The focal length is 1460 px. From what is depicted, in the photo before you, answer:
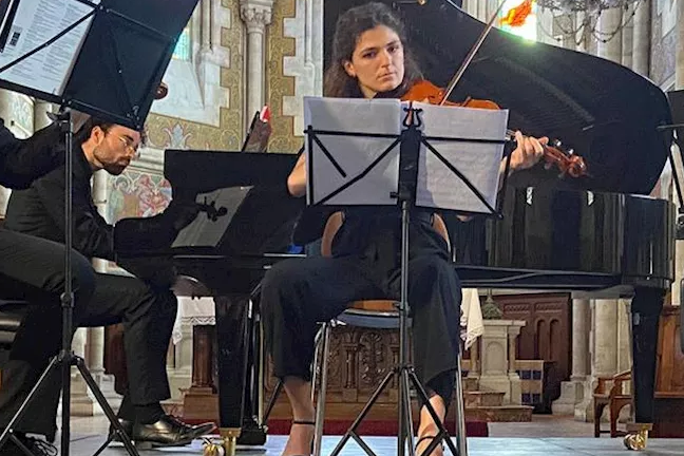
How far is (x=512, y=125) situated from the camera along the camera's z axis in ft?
19.0

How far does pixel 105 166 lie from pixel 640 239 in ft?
6.40

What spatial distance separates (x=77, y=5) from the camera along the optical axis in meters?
3.58

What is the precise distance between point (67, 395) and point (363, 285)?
114cm

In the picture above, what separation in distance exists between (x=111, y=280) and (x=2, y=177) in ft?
3.31

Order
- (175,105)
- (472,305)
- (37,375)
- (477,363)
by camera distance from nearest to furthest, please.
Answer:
(37,375) < (472,305) < (477,363) < (175,105)

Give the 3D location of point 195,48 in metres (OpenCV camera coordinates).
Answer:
(-2.04, -2.52, 20.47)

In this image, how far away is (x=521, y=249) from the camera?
5009mm

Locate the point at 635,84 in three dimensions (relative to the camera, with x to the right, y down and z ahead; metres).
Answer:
(1.21, -0.59, 5.92)

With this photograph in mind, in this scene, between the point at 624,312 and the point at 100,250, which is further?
the point at 624,312

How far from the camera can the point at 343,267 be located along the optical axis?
435 cm

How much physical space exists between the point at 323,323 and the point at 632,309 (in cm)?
161

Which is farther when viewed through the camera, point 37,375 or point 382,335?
point 382,335

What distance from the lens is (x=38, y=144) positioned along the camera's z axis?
4026 millimetres

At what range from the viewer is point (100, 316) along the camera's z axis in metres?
4.99

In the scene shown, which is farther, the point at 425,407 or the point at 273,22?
the point at 273,22

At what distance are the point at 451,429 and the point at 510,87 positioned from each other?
1346mm

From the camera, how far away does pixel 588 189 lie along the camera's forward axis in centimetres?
596

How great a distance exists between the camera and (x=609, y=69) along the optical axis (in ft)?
19.1

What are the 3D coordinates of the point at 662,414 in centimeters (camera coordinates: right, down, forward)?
(215, 125, 969)

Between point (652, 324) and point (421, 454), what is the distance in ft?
6.97

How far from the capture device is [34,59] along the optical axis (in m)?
3.54

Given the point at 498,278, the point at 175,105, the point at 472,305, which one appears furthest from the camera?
the point at 175,105
